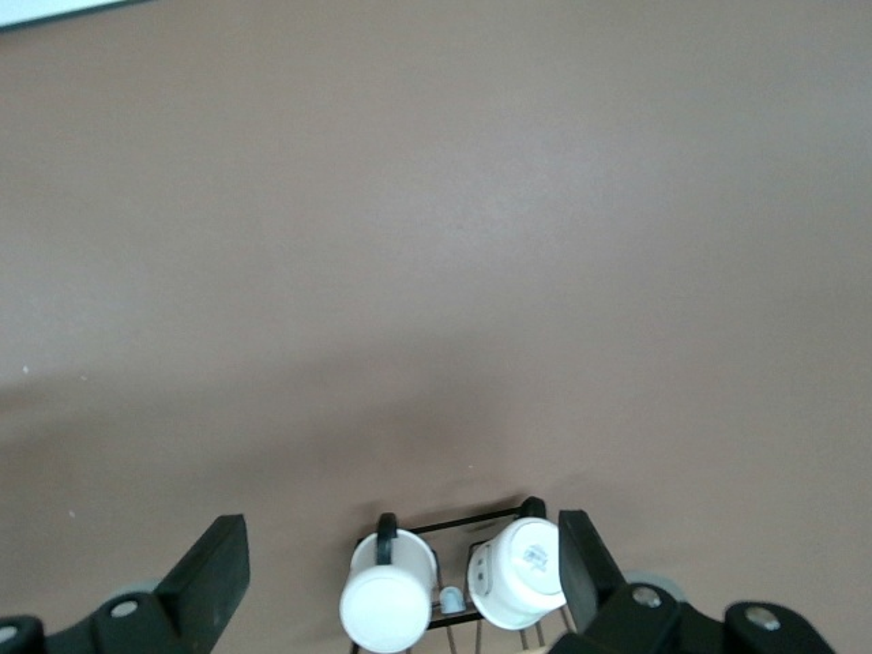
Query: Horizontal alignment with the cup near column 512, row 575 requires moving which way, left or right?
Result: Right
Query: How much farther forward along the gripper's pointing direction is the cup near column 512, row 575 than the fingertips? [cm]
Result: 32.1cm
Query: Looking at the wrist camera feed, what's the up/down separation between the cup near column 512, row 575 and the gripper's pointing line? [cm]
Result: Down 21.8cm
